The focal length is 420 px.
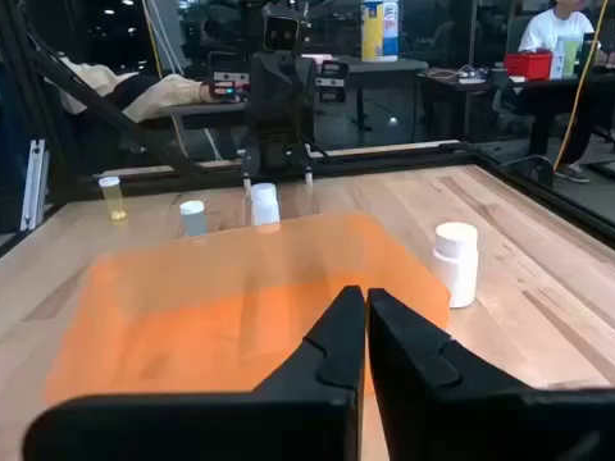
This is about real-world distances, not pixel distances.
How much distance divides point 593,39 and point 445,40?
1124 mm

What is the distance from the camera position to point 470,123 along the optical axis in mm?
3326

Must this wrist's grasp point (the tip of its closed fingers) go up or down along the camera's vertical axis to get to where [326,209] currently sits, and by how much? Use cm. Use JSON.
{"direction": "up", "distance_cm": 5.0}

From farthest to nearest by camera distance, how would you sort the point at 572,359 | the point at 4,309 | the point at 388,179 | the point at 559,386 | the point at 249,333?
the point at 388,179 → the point at 4,309 → the point at 249,333 → the point at 572,359 → the point at 559,386

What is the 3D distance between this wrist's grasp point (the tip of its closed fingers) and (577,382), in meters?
0.26

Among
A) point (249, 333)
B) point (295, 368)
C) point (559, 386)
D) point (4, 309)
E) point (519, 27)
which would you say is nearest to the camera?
point (295, 368)

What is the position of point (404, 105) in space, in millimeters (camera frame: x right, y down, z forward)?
(795, -1022, 3383)

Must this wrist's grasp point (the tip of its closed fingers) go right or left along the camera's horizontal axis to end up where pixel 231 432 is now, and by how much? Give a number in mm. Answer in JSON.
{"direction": "left", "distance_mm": 23}

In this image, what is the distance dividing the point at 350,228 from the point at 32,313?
0.33 metres

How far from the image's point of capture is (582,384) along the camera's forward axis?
27.9cm

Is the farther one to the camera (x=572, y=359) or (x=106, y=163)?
(x=106, y=163)

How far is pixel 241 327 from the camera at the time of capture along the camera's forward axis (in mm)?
375

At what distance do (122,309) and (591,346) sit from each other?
15.71 inches

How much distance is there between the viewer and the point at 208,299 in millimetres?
413

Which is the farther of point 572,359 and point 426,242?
point 426,242

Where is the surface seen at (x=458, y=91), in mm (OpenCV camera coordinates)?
(1030, -950, 2799)

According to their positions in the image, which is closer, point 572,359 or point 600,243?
point 572,359

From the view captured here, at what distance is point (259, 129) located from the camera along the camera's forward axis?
0.70m

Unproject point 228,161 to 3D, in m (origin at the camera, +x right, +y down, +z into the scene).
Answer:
(-0.159, -0.139, 0.862)

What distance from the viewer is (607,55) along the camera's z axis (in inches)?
105.32

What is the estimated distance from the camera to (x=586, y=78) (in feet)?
8.56

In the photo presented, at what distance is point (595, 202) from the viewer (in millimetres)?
2803

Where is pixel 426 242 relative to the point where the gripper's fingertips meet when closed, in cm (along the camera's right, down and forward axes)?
(12.6, -0.4, 38.6)

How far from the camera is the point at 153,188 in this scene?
0.73 m

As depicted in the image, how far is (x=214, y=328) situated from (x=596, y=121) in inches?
142.16

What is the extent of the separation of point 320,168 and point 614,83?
3070 millimetres

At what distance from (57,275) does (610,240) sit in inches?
24.73
